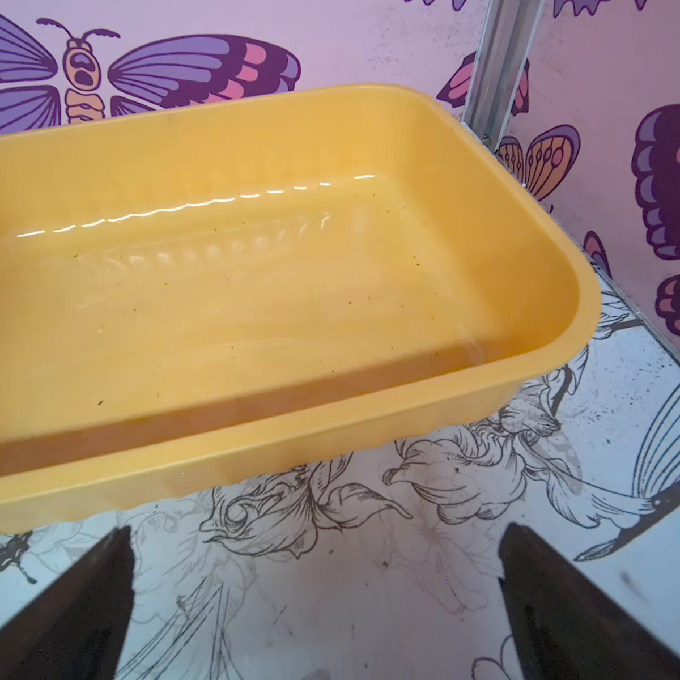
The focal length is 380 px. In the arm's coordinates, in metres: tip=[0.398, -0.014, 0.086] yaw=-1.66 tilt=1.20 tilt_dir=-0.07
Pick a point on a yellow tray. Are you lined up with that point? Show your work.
Yellow tray: at (120, 313)
Where the gripper would land if it went straight down: (325, 609)
Offset right in the image ≈ -0.134 m
Offset up in the image ≈ 0.149 m
Image right, in the arm's axes = (cos(yaw), sin(yaw)) = (cos(-1.66), sin(-1.66)) = (-0.089, -0.996)
Image up, in the arm's axes = (-sin(yaw), cos(yaw)) = (0.996, -0.089)
Move = offset right × image right + offset up × image up = -0.134 × (-0.089, -0.996) + 0.149 × (0.996, -0.089) = (0.160, 0.120) m
Goal = tip + move = (0.398, -0.014) + (0.160, 0.120) = (0.558, 0.106) m
Length of the move = √(0.160² + 0.120²) = 0.200 m
Lined up (within 0.02 m)? 0.200 ≥ 0.02, so no
